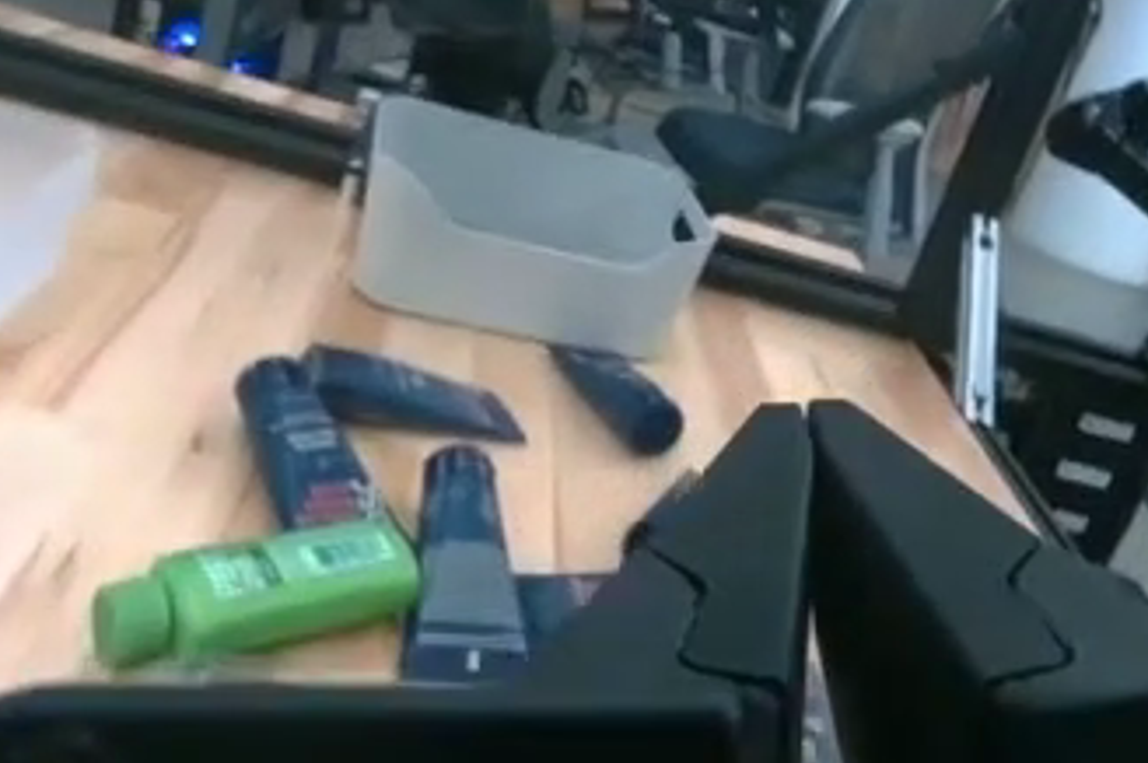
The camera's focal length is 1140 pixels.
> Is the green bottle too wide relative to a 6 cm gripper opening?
No
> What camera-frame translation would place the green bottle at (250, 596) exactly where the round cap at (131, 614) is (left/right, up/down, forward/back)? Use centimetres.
3.0 cm to the left, 0.1 cm down, 1.5 cm back
